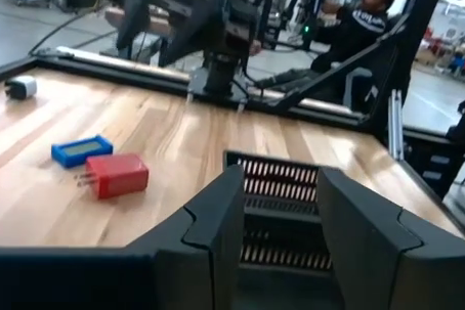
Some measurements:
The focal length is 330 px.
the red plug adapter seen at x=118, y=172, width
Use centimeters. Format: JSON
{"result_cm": 6.4}
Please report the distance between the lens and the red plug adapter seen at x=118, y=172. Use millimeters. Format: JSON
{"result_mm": 367}
